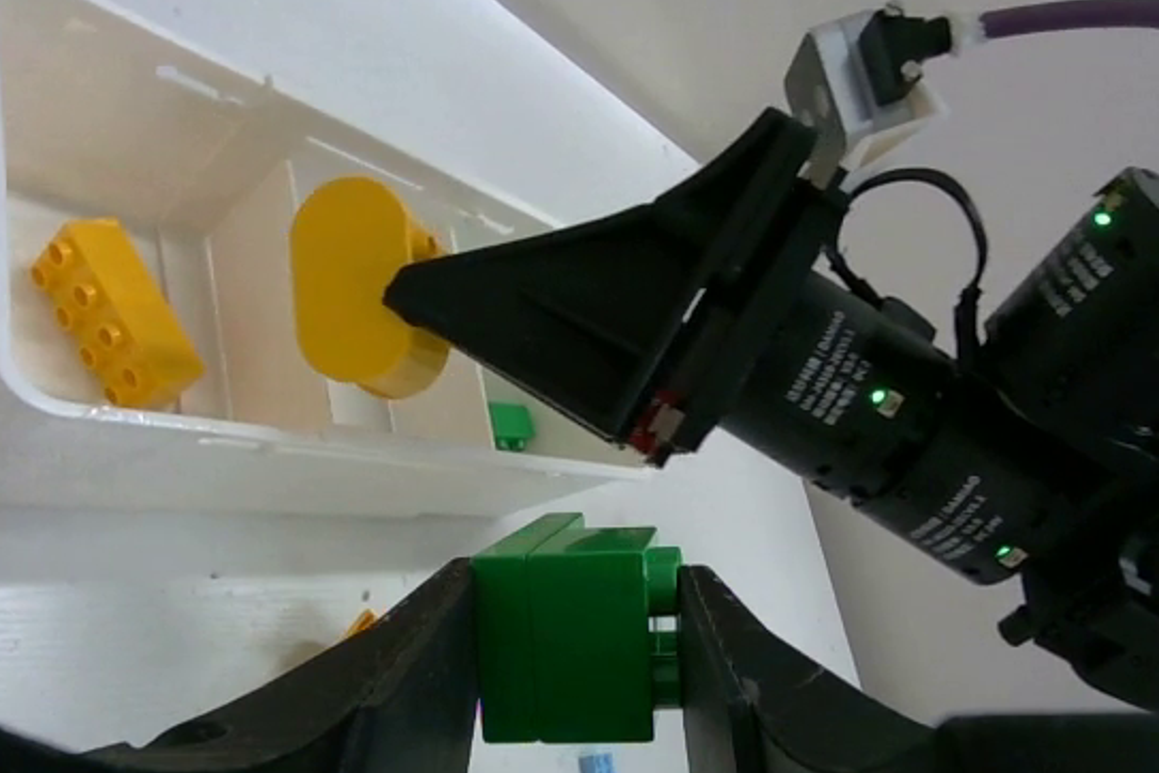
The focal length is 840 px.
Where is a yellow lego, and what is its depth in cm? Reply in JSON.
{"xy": [112, 306], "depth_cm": 28.6}
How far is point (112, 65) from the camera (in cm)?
27.0
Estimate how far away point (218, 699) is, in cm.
30.5
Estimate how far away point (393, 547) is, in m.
0.395
